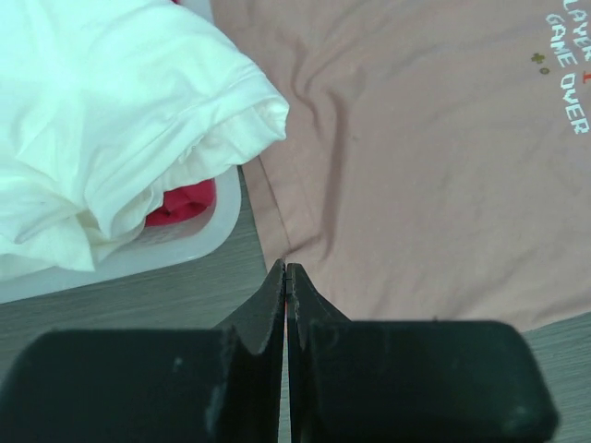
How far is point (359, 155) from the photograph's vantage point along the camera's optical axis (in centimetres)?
31.5

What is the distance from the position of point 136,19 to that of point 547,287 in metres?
0.365

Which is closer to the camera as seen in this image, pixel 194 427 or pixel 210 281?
pixel 194 427

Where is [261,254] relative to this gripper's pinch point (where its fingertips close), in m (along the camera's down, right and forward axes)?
(0.008, -0.027, 0.166)

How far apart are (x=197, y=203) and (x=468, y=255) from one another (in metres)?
0.232

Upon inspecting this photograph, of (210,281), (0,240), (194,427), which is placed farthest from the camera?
(210,281)

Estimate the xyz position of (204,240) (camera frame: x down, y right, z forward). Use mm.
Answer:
(10, -53, 210)

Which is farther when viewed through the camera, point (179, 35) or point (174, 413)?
point (179, 35)

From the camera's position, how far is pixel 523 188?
1.035 ft

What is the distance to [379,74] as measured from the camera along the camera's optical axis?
31.5cm

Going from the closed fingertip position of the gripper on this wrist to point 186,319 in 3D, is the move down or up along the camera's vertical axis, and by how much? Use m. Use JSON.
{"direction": "down", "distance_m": 0.065}

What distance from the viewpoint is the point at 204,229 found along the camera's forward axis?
210 mm

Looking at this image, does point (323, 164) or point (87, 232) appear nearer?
point (87, 232)

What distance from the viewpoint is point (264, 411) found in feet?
0.199

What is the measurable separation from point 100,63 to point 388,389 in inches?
8.17

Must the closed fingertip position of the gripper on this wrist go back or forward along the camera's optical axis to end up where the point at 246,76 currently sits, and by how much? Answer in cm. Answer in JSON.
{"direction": "forward", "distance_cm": 4.7}

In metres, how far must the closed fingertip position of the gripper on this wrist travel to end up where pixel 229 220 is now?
0.075

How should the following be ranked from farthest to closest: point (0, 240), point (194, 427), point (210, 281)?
point (210, 281) → point (0, 240) → point (194, 427)

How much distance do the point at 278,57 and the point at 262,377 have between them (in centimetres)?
31.3

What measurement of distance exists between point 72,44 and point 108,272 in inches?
4.81

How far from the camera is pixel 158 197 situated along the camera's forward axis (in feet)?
0.696

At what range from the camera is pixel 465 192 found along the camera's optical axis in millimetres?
315

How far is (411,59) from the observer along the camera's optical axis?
31.6cm

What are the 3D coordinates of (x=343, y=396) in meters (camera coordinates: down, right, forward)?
(0.015, 0.004, 0.031)

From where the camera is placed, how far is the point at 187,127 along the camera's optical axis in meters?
0.187

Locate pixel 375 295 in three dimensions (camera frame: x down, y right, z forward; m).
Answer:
(0.062, 0.068, 0.313)

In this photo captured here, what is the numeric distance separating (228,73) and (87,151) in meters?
0.083
